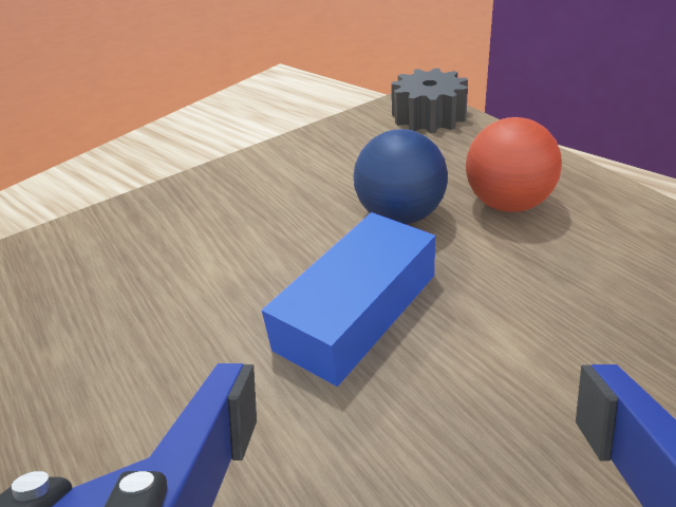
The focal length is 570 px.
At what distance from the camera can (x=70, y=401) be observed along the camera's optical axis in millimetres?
205

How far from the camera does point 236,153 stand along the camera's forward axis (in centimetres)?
33.2

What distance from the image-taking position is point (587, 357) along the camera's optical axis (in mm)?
197

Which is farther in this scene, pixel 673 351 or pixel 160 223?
pixel 160 223

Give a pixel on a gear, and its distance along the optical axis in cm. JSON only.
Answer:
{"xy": [429, 99], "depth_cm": 32.0}

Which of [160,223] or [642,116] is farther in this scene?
[642,116]

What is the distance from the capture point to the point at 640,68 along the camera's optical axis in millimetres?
582

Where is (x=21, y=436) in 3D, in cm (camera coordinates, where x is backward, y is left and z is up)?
(-19.6, 10.4, -6.1)

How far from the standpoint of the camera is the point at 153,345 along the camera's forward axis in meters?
0.222

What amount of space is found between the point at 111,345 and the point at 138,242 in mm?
65

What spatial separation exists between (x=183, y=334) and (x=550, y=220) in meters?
0.168

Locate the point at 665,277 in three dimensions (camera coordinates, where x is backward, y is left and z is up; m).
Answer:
(-0.224, -0.133, -0.010)

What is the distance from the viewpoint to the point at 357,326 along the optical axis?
0.641 feet

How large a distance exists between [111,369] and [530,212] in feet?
0.626

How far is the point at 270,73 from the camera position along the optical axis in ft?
1.384

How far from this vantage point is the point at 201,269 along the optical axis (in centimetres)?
25.4

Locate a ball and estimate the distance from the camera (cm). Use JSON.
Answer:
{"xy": [400, 175], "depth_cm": 23.7}

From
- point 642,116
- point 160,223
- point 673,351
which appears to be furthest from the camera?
point 642,116

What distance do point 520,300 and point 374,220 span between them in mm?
67

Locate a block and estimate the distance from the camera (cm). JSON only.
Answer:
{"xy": [350, 297], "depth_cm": 20.1}
